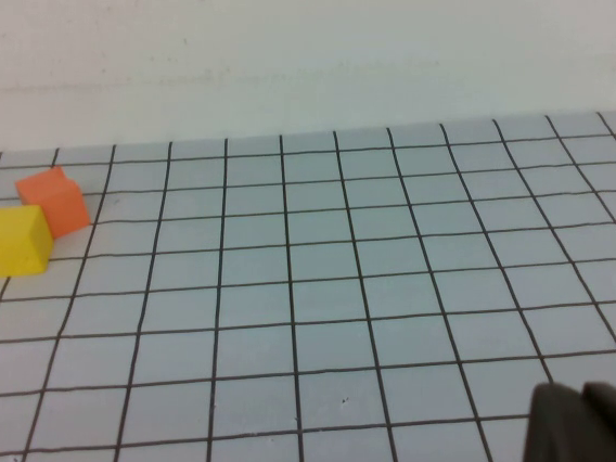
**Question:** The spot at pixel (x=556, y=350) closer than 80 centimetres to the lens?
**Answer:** yes

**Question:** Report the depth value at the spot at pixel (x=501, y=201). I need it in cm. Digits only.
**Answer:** 55.3

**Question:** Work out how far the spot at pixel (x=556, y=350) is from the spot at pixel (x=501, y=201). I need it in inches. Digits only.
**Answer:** 6.5

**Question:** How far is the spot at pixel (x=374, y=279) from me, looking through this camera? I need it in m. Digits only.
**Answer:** 0.477

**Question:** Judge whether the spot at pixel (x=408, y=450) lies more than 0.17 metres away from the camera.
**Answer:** yes

